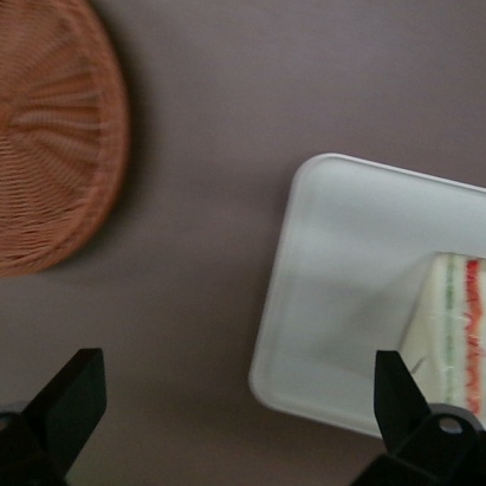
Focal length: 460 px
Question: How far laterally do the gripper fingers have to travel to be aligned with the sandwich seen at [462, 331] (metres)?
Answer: Should be 0.164 m right.

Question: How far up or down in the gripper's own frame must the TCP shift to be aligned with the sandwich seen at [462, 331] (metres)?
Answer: It's 0.081 m down in the gripper's frame.

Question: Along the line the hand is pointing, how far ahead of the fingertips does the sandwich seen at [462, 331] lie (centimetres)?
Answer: Looks like 19.6 cm.

